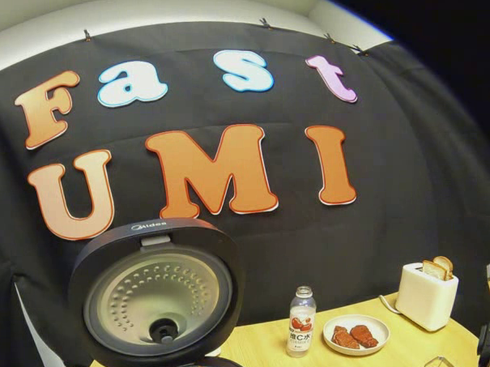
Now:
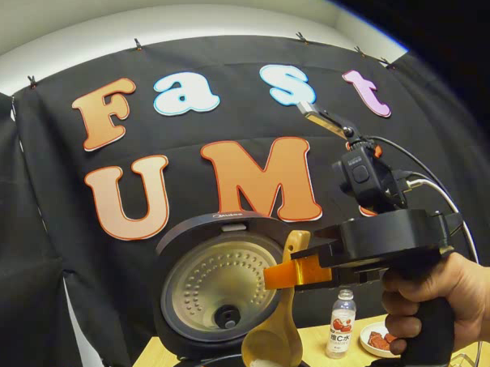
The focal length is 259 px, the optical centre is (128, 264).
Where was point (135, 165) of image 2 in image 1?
[77, 161]
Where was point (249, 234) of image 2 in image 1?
[175, 246]
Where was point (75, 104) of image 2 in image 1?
[18, 100]
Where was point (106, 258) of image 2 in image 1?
[56, 258]
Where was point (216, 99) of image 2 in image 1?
[164, 87]
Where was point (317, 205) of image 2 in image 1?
[272, 195]
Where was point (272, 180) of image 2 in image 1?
[223, 170]
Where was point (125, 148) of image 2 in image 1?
[67, 144]
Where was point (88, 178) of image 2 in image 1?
[31, 177]
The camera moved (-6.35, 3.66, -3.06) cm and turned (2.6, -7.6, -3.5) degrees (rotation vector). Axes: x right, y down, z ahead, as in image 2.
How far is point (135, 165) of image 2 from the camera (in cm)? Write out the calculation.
In image 1: (77, 161)
Lens distortion: too large to triangulate
Depth by eye ≈ 82.3 cm
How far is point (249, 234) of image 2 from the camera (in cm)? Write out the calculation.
In image 1: (175, 246)
Lens distortion: too large to triangulate
Depth by eye ≈ 29.6 cm
